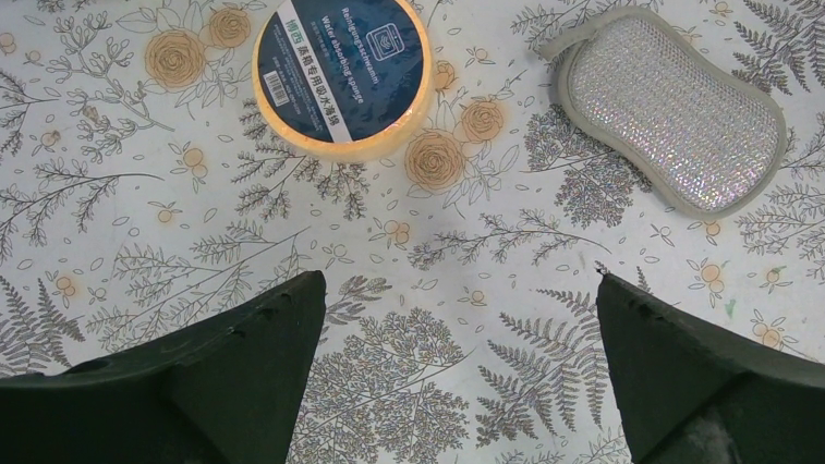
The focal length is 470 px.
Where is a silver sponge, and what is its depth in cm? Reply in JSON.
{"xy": [665, 109], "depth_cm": 29.4}
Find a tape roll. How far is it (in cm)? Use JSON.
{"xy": [339, 65], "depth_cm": 26.9}
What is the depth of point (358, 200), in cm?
30.7
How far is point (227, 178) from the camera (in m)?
0.30
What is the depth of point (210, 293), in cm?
30.5
